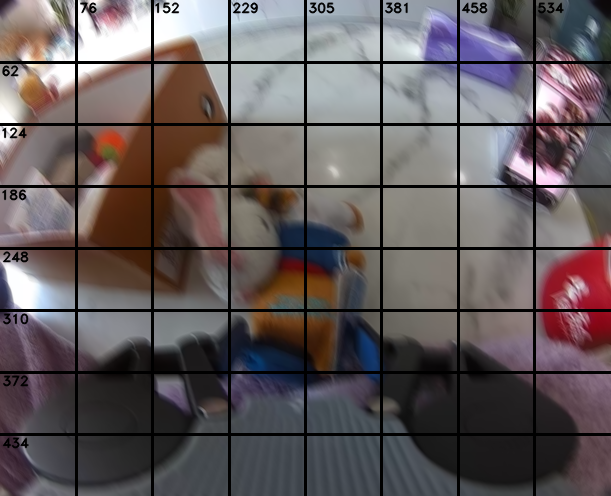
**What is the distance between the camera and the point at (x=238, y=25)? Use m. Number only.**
0.325

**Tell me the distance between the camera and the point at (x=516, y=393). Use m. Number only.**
0.053

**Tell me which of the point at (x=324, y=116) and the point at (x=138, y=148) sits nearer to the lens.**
point at (x=138, y=148)

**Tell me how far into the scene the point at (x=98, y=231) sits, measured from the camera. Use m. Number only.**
0.114

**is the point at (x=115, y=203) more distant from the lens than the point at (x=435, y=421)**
Yes

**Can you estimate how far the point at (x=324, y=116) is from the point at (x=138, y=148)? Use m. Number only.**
0.197

